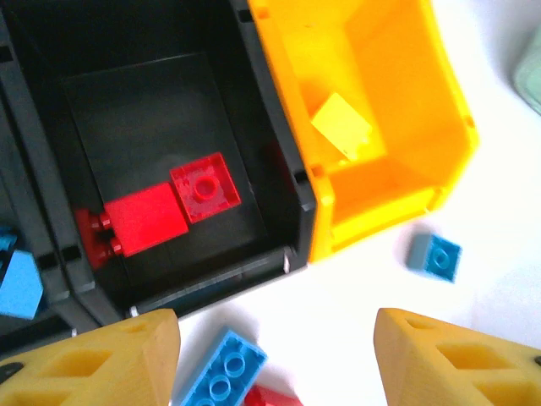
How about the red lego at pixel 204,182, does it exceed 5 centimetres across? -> no
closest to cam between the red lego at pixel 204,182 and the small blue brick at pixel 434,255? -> The red lego is nearer.
